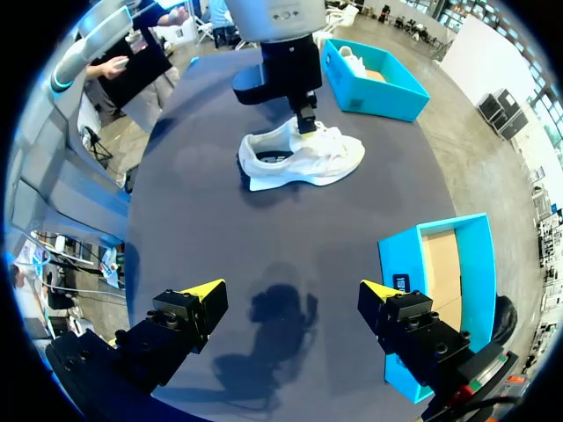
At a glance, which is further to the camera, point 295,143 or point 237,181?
point 237,181

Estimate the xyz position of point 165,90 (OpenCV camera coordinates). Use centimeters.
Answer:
(-82.8, -81.6, 77.0)

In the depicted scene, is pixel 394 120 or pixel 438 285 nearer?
pixel 438 285

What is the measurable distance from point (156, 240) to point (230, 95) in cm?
50.5

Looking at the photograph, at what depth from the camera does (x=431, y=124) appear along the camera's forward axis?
1688 mm

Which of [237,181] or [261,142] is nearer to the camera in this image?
[261,142]

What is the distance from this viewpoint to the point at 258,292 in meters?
0.34

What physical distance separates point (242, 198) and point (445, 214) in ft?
1.89

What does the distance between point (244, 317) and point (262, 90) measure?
0.39 meters

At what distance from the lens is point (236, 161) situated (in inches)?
16.71

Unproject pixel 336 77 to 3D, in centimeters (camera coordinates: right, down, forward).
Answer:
(14.3, -46.4, 48.3)

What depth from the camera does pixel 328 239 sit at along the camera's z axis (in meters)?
0.38

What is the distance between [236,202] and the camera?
15.47 inches

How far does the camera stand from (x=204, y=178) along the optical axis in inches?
16.01

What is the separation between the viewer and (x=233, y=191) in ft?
1.31

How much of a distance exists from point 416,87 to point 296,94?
0.58 m

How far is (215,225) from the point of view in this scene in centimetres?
37.5
